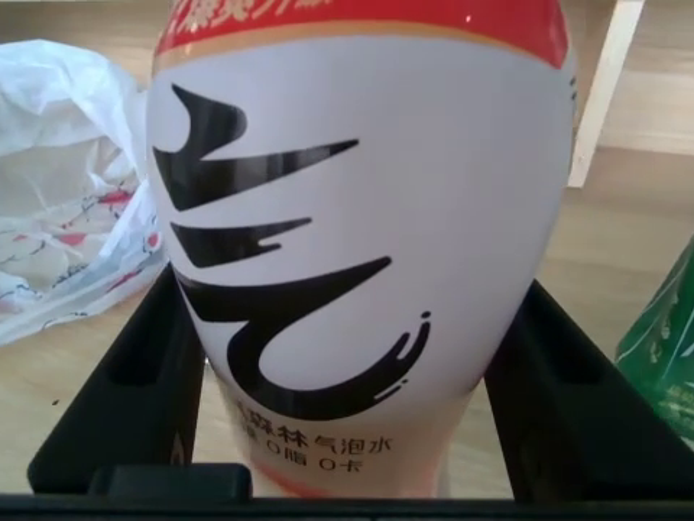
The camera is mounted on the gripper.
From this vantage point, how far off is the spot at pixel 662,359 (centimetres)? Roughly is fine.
The spot at pixel 662,359 sits about 23 centimetres away.
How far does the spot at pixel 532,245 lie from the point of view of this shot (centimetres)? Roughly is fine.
It's roughly 8 centimetres from the lens.
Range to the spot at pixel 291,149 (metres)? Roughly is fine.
I'd say 0.06 metres.
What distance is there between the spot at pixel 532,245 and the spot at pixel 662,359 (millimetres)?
About 193 millimetres apart.
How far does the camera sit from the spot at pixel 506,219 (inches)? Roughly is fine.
3 inches.
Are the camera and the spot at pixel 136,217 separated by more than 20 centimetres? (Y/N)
Y
